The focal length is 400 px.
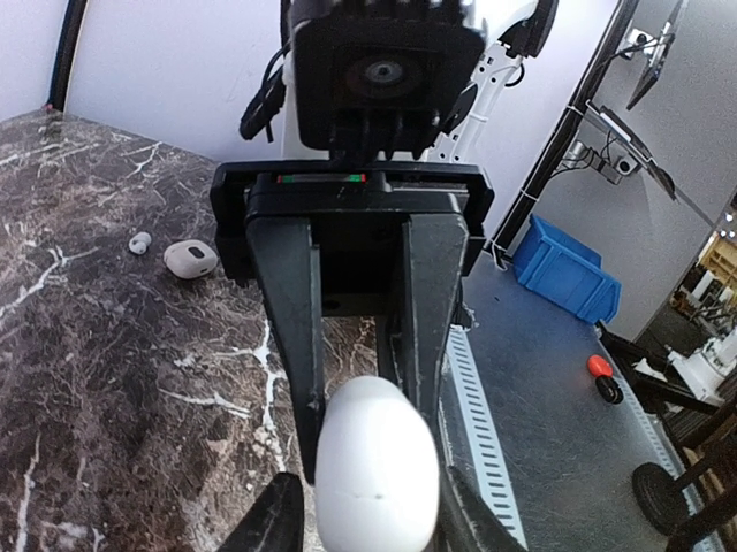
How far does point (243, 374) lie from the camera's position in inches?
12.02

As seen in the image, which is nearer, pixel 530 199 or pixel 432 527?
pixel 432 527

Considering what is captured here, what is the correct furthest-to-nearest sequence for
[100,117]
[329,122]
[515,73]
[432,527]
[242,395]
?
[100,117], [515,73], [242,395], [329,122], [432,527]

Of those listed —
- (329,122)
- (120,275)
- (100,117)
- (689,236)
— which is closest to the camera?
(329,122)

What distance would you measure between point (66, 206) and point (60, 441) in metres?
0.306

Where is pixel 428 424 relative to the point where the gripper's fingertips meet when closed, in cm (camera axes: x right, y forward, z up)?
(1.7, 1.3, 1.3)

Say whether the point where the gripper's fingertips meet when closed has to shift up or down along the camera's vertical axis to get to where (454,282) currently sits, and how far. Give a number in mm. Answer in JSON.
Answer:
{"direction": "up", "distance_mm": 53}

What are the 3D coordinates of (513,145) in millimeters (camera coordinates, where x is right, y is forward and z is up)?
(305, 714, 262)

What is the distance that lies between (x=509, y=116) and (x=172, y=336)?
2.263 ft

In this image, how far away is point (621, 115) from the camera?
2.506 ft

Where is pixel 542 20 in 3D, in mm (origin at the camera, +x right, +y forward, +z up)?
(193, 323, 271)

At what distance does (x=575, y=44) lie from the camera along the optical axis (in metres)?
0.597

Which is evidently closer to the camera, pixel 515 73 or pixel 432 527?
pixel 432 527

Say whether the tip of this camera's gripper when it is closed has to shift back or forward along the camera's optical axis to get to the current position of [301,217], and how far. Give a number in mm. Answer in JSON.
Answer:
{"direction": "forward", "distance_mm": 27}

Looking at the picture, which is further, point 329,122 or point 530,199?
point 530,199

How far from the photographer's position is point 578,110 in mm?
644

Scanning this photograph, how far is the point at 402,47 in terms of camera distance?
6.3cm

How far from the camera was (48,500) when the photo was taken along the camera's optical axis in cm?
15.3

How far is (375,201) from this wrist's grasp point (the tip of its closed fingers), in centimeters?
8.3

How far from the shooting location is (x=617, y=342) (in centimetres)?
66.6

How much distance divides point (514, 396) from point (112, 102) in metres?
0.888

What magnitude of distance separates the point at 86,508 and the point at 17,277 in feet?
0.732

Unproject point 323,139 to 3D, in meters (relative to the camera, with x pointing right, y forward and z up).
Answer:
(-0.009, 0.094, 0.034)

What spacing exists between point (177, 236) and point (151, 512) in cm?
31.5

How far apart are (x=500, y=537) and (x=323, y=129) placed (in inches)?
3.75

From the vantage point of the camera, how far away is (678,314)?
180.85 inches

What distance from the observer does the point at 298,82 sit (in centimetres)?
7.3
